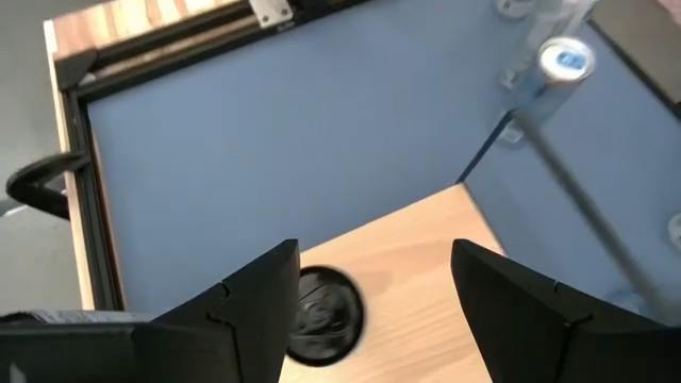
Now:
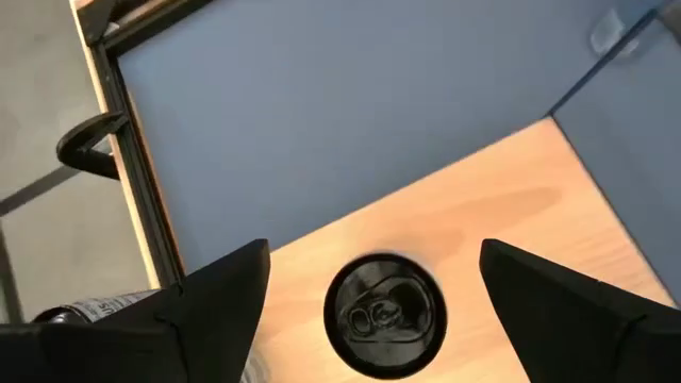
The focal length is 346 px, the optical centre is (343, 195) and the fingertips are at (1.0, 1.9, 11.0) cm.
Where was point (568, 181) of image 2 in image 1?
[474, 234]
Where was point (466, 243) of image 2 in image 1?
[394, 282]
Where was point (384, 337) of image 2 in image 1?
[314, 333]
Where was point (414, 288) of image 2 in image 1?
[343, 300]
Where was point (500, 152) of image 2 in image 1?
[422, 209]
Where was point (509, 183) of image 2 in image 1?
[428, 234]
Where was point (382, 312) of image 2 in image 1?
[316, 312]
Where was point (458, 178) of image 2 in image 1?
[389, 227]
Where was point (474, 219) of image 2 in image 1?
[400, 263]
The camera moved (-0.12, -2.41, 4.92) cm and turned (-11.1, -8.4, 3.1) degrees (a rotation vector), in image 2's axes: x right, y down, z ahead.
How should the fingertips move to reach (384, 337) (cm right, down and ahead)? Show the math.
Same point in image 1: (314, 333)
Lens distortion: small
Corrected for the turn = (314, 333) rotated by (11.1, 8.4, -3.1) degrees = (370, 260)
Shift in y = 260 - 337 = -77 px
Pixels from centre = 260 - 195 = 65 px
Depth = (focal length × move down - pixels from centre × move ahead) / shift = (346 × (-2.41) - 65 × 4.92) / (-77) = (-833.86 - 319.8) / (-77) = -1153.66 / (-77) = 15.0 cm
Right of the camera = (x - centre x) × depth / focal length = (384 - 343) × 15.0 / 346 = 1.8 cm
Down from the camera = (y - centre y) × depth / focal length = (337 - 195) × 15.0 / 346 = 6.2 cm
Offset = (right, down, depth) - fingertips = (1.8, 6.2, 15.0) - (1.0, 1.9, 11.0) = (0.8, 4.3, 4.0) cm
Between the fingers? no
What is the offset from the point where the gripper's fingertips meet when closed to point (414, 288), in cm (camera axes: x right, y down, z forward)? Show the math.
Same point in image 1: (343, 300)
Lens distortion: small
Corrected for the turn = (343, 300) rotated by (11.1, 8.4, -3.1) degrees = (397, 229)
Shift in y = 229 - 288 = -59 px
Pixels from centre = 229 - 195 = 34 px
Depth = (focal length × move down - pixels from centre × move ahead) / shift = (346 × (-2.41) - 34 × 4.92) / (-59) = (-833.86 - 167.28) / (-59) = -1001.14 / (-59) = 17.0 cm
Right of the camera = (x - centre x) × depth / focal length = (414 - 343) × 17.0 / 346 = 3.5 cm
Down from the camera = (y - centre y) × depth / focal length = (288 - 195) × 17.0 / 346 = 4.6 cm
Offset = (right, down, depth) - fingertips = (3.5, 4.6, 17.0) - (1.0, 1.9, 11.0) = (2.5, 2.7, 6.0) cm
Between the fingers? no
